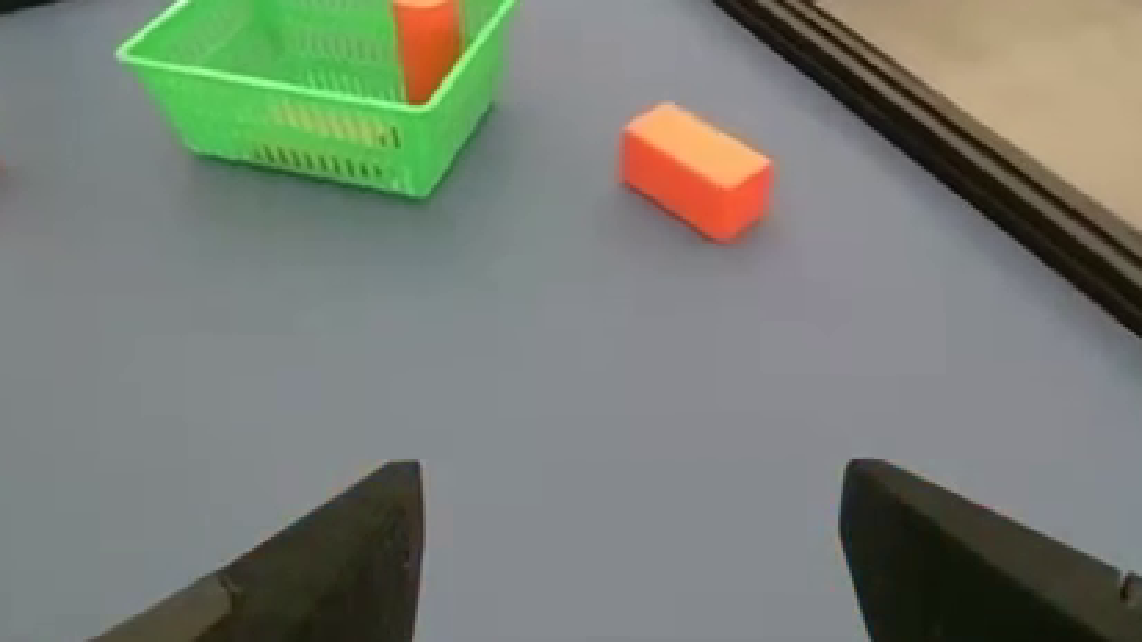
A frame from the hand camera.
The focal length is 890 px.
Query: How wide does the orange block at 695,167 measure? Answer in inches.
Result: 1.6 in
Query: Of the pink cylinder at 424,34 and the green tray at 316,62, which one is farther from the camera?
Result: the green tray
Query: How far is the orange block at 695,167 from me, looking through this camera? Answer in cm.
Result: 35.9 cm
